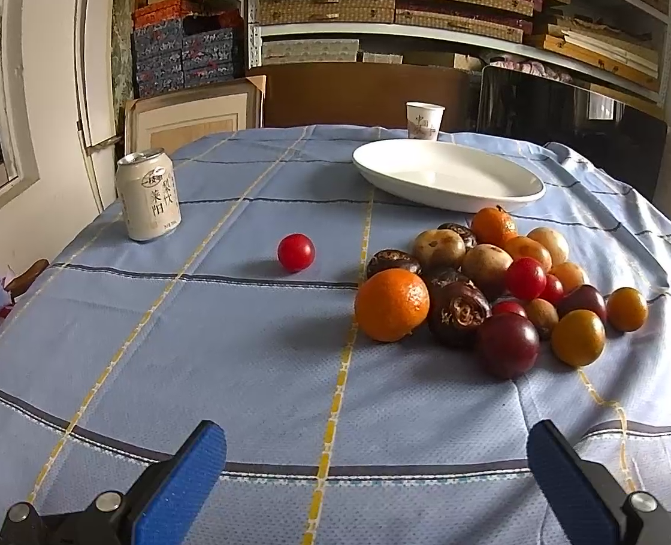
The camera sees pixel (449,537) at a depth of 11 cm.
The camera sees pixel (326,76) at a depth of 135 cm.
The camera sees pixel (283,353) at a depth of 22 cm.
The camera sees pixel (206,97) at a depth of 135 cm.
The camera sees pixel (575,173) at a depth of 61 cm.
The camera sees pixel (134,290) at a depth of 29 cm.
